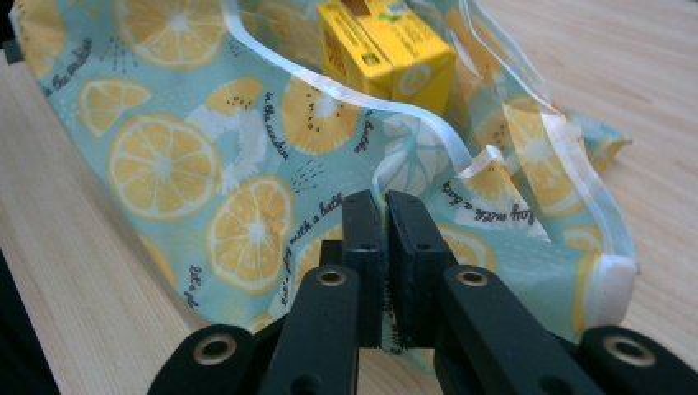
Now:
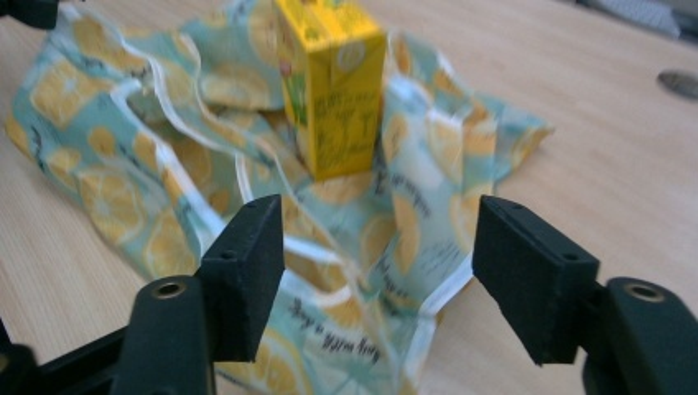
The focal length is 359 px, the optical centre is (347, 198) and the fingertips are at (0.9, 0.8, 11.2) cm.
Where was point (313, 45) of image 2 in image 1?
[374, 71]
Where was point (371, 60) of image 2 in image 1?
[438, 79]
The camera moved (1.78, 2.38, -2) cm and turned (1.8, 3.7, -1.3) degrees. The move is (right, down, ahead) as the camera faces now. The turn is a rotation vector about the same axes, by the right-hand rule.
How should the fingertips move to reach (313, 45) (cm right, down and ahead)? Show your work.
Same point in image 1: (374, 71)
Lens distortion: small
With the camera's turn undone = (374, 71) rotated by (-1.8, -3.7, 1.3) degrees = (353, 84)
Disparity in x = 353 − 313 = 40 px
Pixels from centre = 353 − 347 = 6 px
Depth = (focal length × move right − pixels from centre × move ahead) ÷ disparity = (359 × 1.78 − 6 × (-2)) ÷ 40 = (639.02 − (-12)) ÷ 40 = 651.02 ÷ 40 = 16.3 cm
Right of the camera = (x − centre x) × depth ÷ focal length = (313 − 347) × 16.3 ÷ 359 = -1.5 cm
Down from the camera = (y − centre y) × depth ÷ focal length = (45 − 198) × 16.3 ÷ 359 = -6.9 cm
From the fingertips = (right, down, depth) − fingertips = (-1.5, -6.9, 16.3) − (0.9, 0.8, 11.2) = (-2.4, -7.7, 5.1) cm
Is that point where the fingertips would close? no
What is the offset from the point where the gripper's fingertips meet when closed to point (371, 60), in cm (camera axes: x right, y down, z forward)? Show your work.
Same point in image 1: (438, 79)
Lens distortion: small
With the camera's turn undone = (438, 79) rotated by (-1.8, -3.7, 1.3) degrees = (415, 95)
Disparity in x = 415 − 371 = 44 px
Pixels from centre = 415 − 347 = 68 px
Depth = (focal length × move right − pixels from centre × move ahead) ÷ disparity = (359 × 1.78 − 68 × (-2)) ÷ 44 = (639.02 − (-136)) ÷ 44 = 775.02 ÷ 44 = 17.6 cm
Right of the camera = (x − centre x) × depth ÷ focal length = (371 − 347) × 17.6 ÷ 359 = 1.2 cm
Down from the camera = (y − centre y) × depth ÷ focal length = (60 − 198) × 17.6 ÷ 359 = -6.8 cm
From the fingertips = (right, down, depth) − fingertips = (1.2, -6.8, 17.6) − (0.9, 0.8, 11.2) = (0.3, -7.6, 6.4) cm
Is that point where the fingertips would close? no
